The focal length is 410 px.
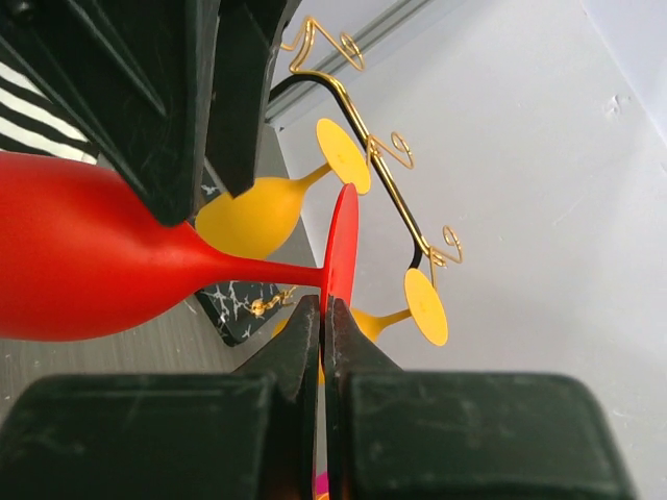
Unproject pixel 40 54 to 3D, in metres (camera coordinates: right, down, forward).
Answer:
(-0.082, -0.057, 0.115)

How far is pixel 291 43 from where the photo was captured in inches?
30.31

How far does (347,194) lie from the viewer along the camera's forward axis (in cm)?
16.3

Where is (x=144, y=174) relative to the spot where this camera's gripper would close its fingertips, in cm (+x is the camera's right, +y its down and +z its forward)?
(-5.6, -4.3, -1.9)

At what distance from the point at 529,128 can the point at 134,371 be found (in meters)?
0.663

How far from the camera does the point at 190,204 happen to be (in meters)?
0.134

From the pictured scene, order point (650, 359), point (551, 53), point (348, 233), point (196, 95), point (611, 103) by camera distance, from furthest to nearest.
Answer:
point (551, 53) → point (611, 103) → point (650, 359) → point (348, 233) → point (196, 95)

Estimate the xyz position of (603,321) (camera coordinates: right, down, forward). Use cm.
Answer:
(39.4, 9.5, 57.9)

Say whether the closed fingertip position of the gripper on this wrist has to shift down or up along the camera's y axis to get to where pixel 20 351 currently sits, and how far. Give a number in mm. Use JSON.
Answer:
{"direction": "down", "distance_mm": 66}

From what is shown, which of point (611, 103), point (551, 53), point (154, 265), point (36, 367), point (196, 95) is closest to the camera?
point (196, 95)

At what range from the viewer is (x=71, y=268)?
0.449 ft

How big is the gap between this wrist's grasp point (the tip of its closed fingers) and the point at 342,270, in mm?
21

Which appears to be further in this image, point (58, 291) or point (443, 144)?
point (443, 144)

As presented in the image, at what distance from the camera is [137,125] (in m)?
0.124

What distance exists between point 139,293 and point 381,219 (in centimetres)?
66.0

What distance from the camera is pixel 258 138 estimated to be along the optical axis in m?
0.194

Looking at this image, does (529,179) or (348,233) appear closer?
(348,233)

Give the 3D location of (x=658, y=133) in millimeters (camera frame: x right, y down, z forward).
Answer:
(465, -170, 570)

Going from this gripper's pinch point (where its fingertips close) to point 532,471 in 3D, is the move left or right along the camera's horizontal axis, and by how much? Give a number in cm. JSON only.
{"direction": "right", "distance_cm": 1.7}

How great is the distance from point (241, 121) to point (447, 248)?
578 millimetres

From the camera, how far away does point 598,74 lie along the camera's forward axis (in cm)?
61.4

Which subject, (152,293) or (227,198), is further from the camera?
(227,198)

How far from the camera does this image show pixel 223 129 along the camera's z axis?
0.625 ft

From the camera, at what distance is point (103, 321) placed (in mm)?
150

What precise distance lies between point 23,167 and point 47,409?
14.6 centimetres

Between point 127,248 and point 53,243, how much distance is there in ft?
0.073

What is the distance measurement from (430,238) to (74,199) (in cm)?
64.6
